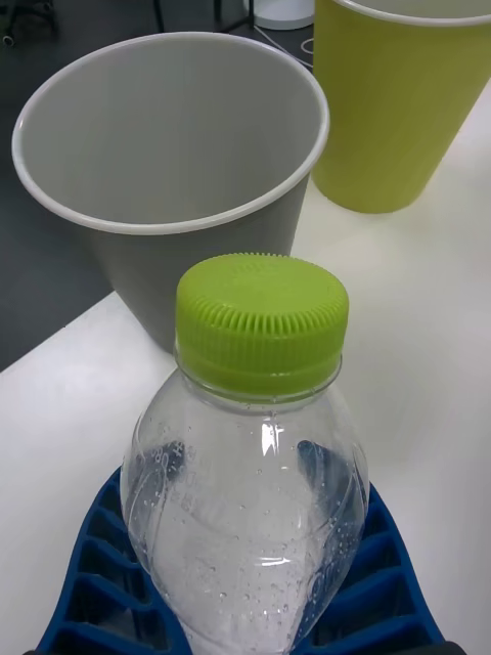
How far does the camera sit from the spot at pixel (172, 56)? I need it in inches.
In camera coordinates, the spot at pixel (172, 56) has a depth of 12.7 inches.
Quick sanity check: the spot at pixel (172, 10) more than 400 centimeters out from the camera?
no
